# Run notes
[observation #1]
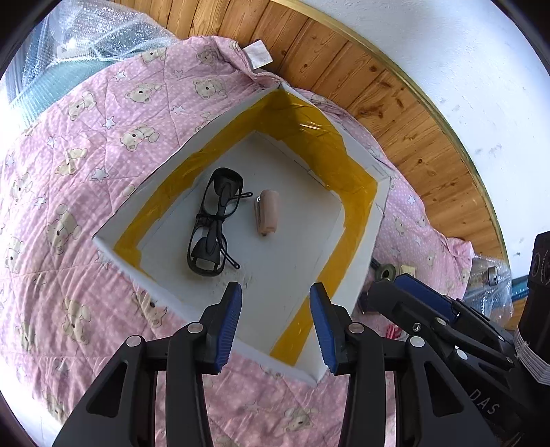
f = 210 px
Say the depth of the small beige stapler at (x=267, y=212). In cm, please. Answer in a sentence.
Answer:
The estimated depth of the small beige stapler at (x=267, y=212) from the camera is 28.6 centimeters.
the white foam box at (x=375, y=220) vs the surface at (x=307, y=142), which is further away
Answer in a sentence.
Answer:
Comparing the surface at (x=307, y=142) and the white foam box at (x=375, y=220), the more distant object is the surface at (x=307, y=142).
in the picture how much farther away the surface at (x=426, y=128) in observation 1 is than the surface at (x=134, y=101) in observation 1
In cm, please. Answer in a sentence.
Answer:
Compared with the surface at (x=134, y=101) in observation 1, the surface at (x=426, y=128) in observation 1 is farther from the lens by 7.3 centimeters.
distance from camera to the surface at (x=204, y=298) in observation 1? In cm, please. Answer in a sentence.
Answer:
The estimated depth of the surface at (x=204, y=298) in observation 1 from the camera is 24.7 centimeters.
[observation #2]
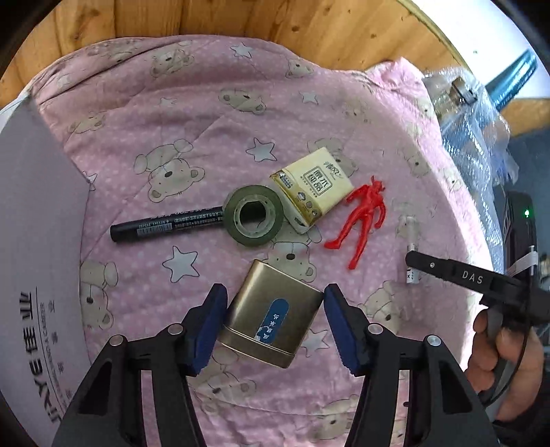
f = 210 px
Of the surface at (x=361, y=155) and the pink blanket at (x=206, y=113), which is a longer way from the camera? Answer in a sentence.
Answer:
Looking at the surface at (x=361, y=155) and the pink blanket at (x=206, y=113), the one further back is the surface at (x=361, y=155).
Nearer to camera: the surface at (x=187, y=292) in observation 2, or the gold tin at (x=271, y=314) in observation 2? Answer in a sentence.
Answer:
When the surface at (x=187, y=292) in observation 2 and the gold tin at (x=271, y=314) in observation 2 are compared by distance to the camera, the closer is the gold tin at (x=271, y=314) in observation 2.
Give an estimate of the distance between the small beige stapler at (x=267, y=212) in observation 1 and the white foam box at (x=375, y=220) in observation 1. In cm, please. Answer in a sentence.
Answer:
Measured in 3D, the distance from the small beige stapler at (x=267, y=212) in observation 1 to the white foam box at (x=375, y=220) in observation 1 is 14.2 centimeters.
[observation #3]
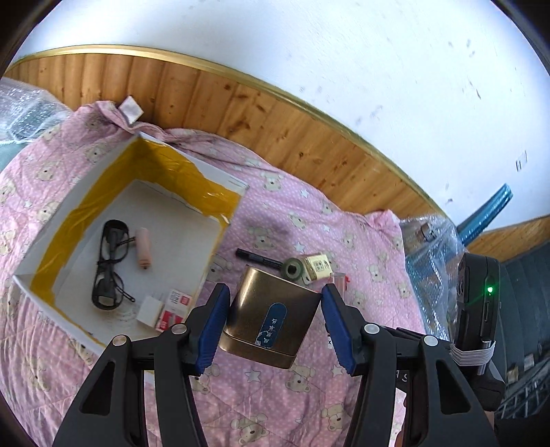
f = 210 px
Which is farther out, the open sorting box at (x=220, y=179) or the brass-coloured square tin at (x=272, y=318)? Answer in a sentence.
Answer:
Between the open sorting box at (x=220, y=179) and the brass-coloured square tin at (x=272, y=318), the more distant from the lens is the open sorting box.
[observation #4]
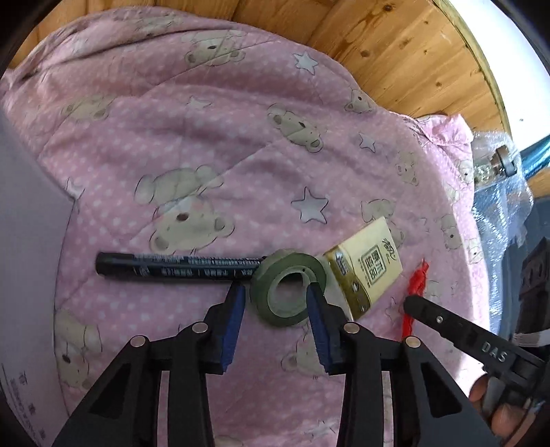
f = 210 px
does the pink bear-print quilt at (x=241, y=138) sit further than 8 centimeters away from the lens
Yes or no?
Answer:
yes
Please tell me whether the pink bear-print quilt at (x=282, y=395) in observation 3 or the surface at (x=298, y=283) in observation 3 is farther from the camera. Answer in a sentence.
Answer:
Comparing the pink bear-print quilt at (x=282, y=395) in observation 3 with the surface at (x=298, y=283) in observation 3, the object at greater depth is the surface at (x=298, y=283) in observation 3.
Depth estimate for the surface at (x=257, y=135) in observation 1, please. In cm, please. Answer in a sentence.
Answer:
The image puts the surface at (x=257, y=135) in observation 1 at a depth of 34.4 centimeters.
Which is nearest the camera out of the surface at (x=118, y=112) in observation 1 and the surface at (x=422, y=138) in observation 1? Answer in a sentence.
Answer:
Of the surface at (x=422, y=138) in observation 1 and the surface at (x=118, y=112) in observation 1, the one nearer the lens is the surface at (x=118, y=112) in observation 1.
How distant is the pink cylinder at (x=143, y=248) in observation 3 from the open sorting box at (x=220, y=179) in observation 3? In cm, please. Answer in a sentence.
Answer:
The Euclidean distance from the open sorting box at (x=220, y=179) in observation 3 to the pink cylinder at (x=143, y=248) in observation 3 measures 16.7 centimeters.
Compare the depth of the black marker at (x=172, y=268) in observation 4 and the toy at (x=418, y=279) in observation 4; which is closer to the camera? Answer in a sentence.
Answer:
The black marker at (x=172, y=268) in observation 4 and the toy at (x=418, y=279) in observation 4 differ in depth, and the closer of them is the black marker.
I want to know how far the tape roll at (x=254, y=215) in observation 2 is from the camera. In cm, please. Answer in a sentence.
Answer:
Judging by eye, the tape roll at (x=254, y=215) in observation 2 is 16.6 centimeters from the camera.
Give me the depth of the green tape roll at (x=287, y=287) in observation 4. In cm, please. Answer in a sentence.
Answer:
The green tape roll at (x=287, y=287) in observation 4 is at a depth of 12.8 centimeters.
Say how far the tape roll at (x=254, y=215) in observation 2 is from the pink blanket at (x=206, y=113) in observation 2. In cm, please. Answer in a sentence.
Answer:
Measured point to point, the tape roll at (x=254, y=215) in observation 2 and the pink blanket at (x=206, y=113) in observation 2 are 12.2 centimeters apart.
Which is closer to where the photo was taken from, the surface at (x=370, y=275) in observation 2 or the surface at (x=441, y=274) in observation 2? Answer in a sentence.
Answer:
Depth-wise, of the surface at (x=370, y=275) in observation 2 and the surface at (x=441, y=274) in observation 2, the nearer is the surface at (x=441, y=274) in observation 2.
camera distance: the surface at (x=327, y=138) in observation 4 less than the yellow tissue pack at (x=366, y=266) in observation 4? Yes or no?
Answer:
no
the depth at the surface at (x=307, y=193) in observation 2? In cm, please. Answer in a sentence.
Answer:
The surface at (x=307, y=193) in observation 2 lies at roughly 17.4 centimeters from the camera.
